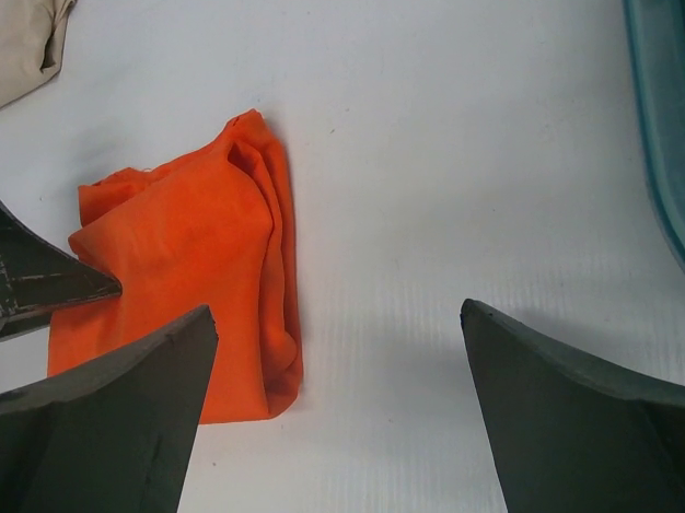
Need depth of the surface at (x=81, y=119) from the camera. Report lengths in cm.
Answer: From where the picture was taken, the surface at (x=81, y=119) is about 45.1 centimeters away.
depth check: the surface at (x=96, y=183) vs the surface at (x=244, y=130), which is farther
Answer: Looking at the surface at (x=96, y=183) and the surface at (x=244, y=130), the one further back is the surface at (x=96, y=183).
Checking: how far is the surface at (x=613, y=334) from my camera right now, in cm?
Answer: Along the camera's viewing axis, the surface at (x=613, y=334) is 18.0 centimeters out.
